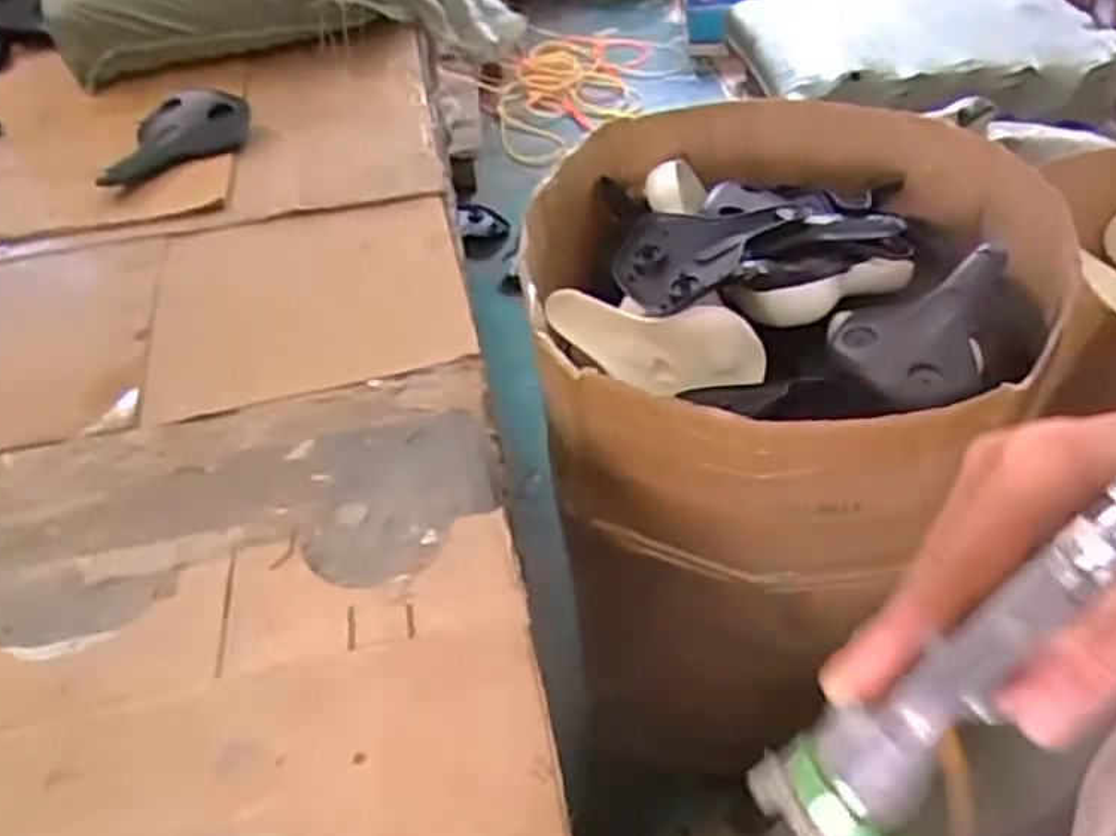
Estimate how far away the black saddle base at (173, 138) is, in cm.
135.0
